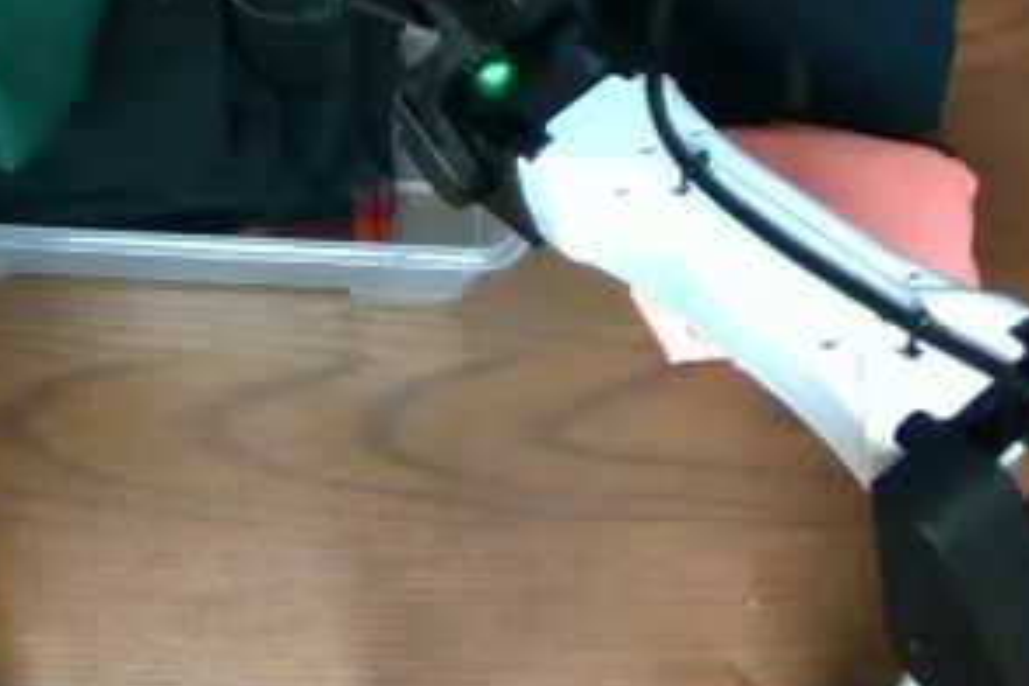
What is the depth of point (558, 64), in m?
0.587
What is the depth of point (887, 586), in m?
0.478
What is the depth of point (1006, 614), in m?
0.438
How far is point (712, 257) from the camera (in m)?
0.513
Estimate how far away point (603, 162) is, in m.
0.551
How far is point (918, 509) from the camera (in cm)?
43.0
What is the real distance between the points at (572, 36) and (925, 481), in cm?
22.0
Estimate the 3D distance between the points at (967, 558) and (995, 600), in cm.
1.8
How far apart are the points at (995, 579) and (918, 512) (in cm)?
3.0
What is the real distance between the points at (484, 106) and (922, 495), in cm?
21.4
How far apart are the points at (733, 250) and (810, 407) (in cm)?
5.4
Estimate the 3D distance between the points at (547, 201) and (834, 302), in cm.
11.6
